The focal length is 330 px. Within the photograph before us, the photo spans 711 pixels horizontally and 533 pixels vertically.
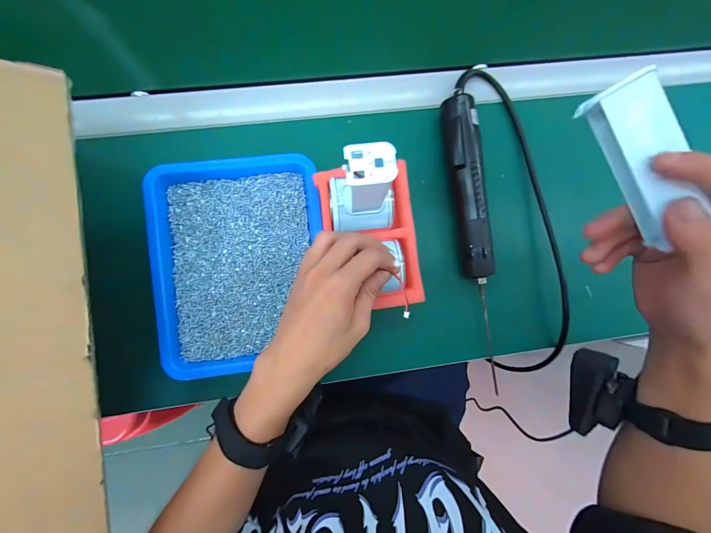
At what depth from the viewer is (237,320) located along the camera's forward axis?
34.5 cm

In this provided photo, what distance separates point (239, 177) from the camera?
13.91 inches

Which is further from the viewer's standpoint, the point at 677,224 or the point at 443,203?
the point at 443,203

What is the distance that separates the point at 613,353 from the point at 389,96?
41.4cm

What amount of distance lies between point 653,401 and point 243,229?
1.270 ft

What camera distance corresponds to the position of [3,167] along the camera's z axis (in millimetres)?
219

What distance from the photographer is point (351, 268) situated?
24.9 cm

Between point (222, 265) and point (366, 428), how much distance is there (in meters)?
0.25

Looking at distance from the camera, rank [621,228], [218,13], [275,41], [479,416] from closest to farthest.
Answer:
[621,228] < [479,416] < [218,13] < [275,41]

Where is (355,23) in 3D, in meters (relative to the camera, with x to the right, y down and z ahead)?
(0.000, -0.645, 0.866)

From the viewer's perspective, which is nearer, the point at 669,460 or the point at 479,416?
the point at 669,460

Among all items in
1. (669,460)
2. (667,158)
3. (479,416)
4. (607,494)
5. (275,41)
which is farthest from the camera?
(275,41)

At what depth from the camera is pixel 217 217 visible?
353 millimetres

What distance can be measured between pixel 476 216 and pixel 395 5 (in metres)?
0.80

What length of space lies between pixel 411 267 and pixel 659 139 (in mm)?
201

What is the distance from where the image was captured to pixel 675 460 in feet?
0.83

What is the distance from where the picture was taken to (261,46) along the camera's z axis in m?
0.84

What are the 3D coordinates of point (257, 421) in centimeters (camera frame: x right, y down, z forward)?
(-7.5, 11.8, 24.8)

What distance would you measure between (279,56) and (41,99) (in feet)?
2.53

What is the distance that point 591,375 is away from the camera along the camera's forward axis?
275 mm

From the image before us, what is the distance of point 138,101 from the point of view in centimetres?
35.8

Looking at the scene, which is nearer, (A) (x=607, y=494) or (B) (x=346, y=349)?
(B) (x=346, y=349)

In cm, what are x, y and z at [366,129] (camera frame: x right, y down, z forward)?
(1.3, -15.9, 37.9)
